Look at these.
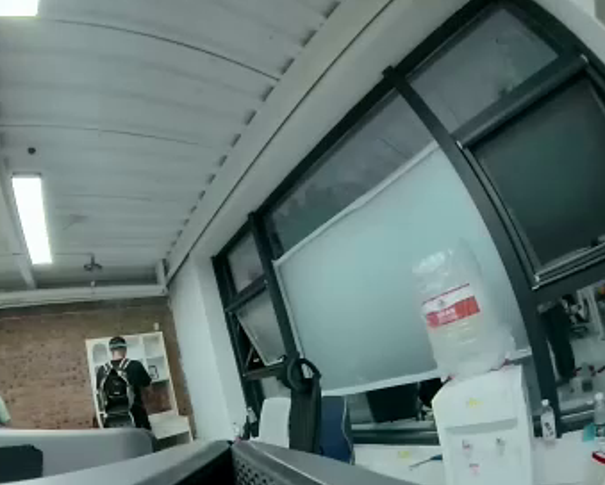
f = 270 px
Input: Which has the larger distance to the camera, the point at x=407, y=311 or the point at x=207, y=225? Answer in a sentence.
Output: That's the point at x=207, y=225.
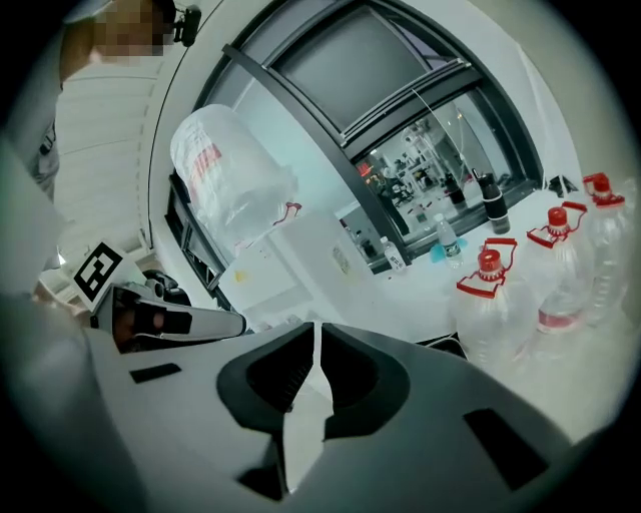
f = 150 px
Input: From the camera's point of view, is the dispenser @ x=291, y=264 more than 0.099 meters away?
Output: yes
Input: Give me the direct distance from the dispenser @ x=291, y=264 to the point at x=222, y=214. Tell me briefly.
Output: Looks like 0.24 meters.
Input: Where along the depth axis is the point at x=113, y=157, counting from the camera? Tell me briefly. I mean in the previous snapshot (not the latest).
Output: Roughly 1.89 meters.
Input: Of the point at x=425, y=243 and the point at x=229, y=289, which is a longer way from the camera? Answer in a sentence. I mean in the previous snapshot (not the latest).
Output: It would be the point at x=229, y=289.
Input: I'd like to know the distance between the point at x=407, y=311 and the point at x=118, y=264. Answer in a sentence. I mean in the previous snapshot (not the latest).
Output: My estimate is 3.54 meters.
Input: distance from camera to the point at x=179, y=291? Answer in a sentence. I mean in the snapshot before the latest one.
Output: Its depth is about 3.49 meters.
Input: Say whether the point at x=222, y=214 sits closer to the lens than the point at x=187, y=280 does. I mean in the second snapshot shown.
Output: yes
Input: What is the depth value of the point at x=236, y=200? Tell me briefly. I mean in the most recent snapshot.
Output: 0.32 meters or so.
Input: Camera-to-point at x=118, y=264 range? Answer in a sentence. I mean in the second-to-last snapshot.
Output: It's about 3.19 meters away.
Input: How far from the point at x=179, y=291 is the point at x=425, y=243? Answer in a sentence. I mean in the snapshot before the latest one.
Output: It comes to 3.14 meters.
